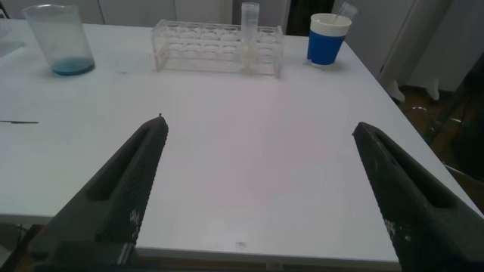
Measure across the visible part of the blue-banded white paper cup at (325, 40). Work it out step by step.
Physical size ≈ 6.3 cm
Opposite edges: (309, 38), (342, 42)
Size in pixels = √((342 − 309)² + (42 − 38)²) = 33 px
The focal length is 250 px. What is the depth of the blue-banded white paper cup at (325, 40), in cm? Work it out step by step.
Depth = focal length × physical size / size in pixels = 250 × 6.3 / 33 = 47.7 cm
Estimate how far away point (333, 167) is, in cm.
30.5
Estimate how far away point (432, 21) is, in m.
1.499
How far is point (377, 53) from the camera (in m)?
1.498
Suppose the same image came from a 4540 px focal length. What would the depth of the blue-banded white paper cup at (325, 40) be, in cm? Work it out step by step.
Depth = focal length × physical size / size in pixels = 4540 × 6.3 / 33 = 866.7 cm
